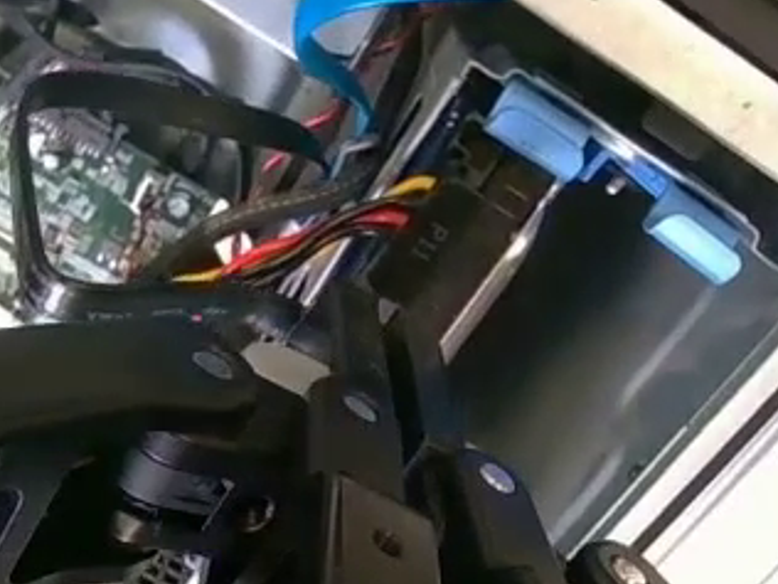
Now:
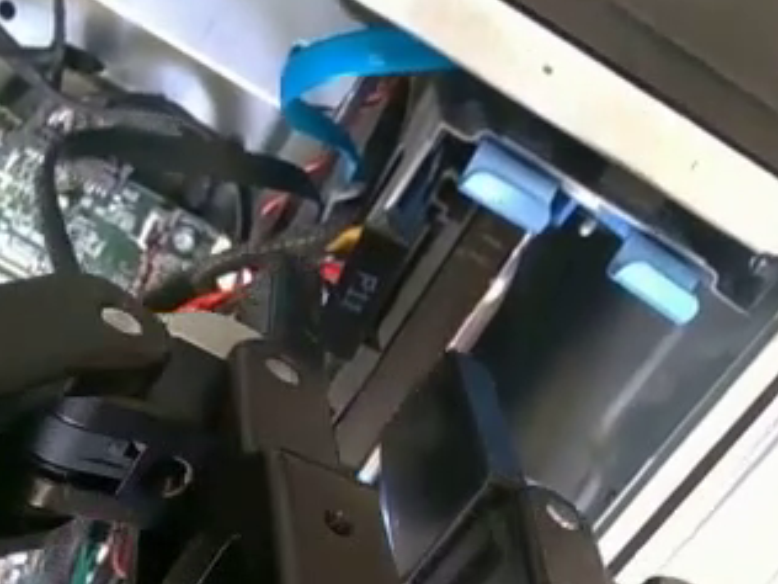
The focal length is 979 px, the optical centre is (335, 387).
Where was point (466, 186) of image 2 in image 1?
[493, 126]
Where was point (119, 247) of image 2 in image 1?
[111, 212]
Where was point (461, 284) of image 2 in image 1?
[482, 238]
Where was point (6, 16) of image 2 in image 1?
out of view
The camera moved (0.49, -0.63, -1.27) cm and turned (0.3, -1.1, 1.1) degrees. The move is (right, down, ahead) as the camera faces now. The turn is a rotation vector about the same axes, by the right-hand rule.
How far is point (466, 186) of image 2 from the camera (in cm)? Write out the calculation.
Same point in image 1: (493, 126)
Lens distortion: small
With the camera's turn undone = (493, 126) rotated by (-0.3, 1.1, -1.1) degrees = (507, 127)
Shift in y = 127 - 186 = -59 px
Pixels from centre = 127 - 387 = -260 px
Depth = (focal length × move down - pixels from centre × move ahead) / shift = (979 × (-0.63) - (-260) × (-1.27)) / (-59) = (-616.77 - 330.2) / (-59) = -946.97 / (-59) = 16.1 cm
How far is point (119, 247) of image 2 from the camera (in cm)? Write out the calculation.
Same point in image 1: (111, 212)
Lens distortion: small
With the camera's turn undone = (111, 212) rotated by (-0.3, 1.1, -1.1) degrees = (128, 222)
Shift in y = 222 - 247 = -25 px
Pixels from centre = 222 - 387 = -165 px
Depth = (focal length × move down - pixels from centre × move ahead) / shift = (979 × (-0.63) - (-165) × (-1.27)) / (-25) = (-616.77 - 209.55) / (-25) = -826.32 / (-25) = 33.1 cm
